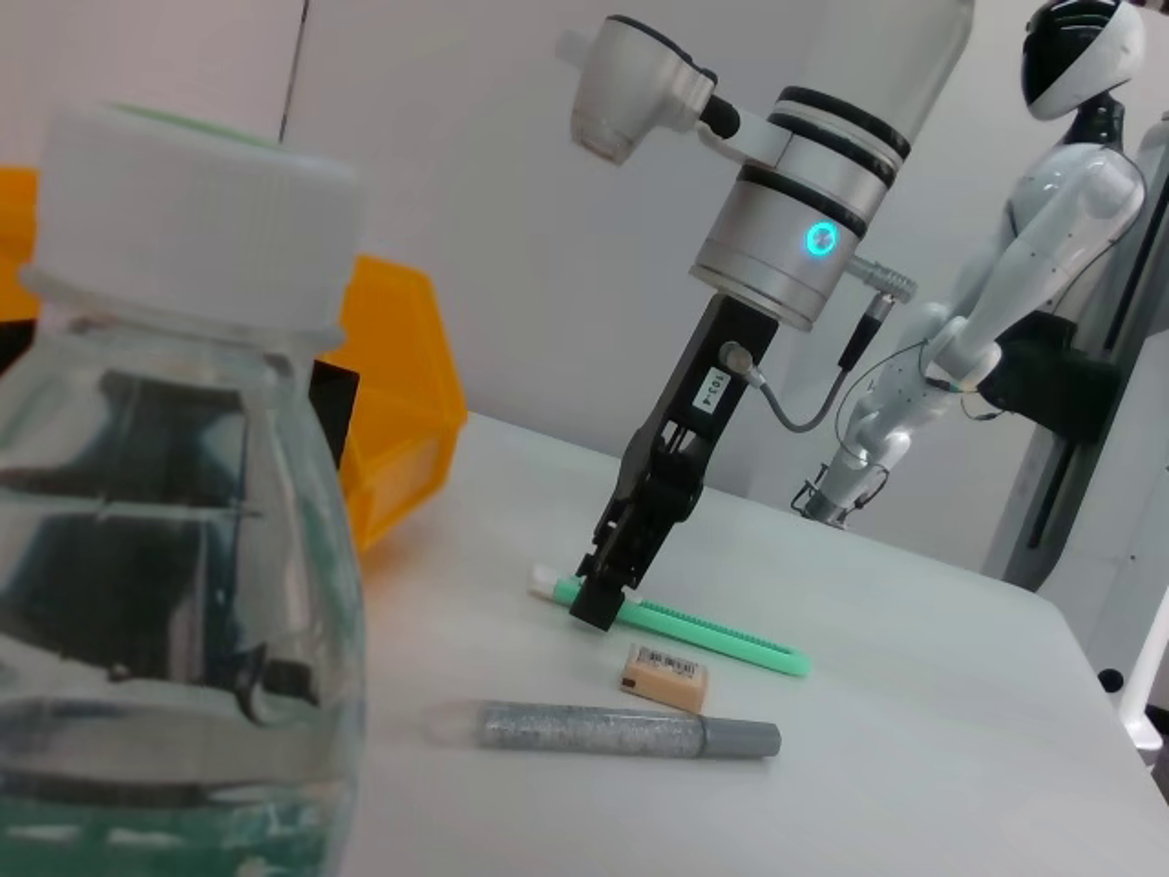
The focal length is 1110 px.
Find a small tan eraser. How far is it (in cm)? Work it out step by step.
Pixel: (660, 676)
Opposite edges: (625, 665), (705, 691)
Span in pixels = √((705 − 625)² + (691 − 665)²) = 84 px
Real span ≈ 3.1 cm
Distance from the camera = focal length × real span ÷ span in pixels = 1110 × 3.1 ÷ 84 = 41.0 cm
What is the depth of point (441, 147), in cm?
79.6
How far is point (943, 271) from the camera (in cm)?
235.0
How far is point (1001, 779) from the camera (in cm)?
44.2
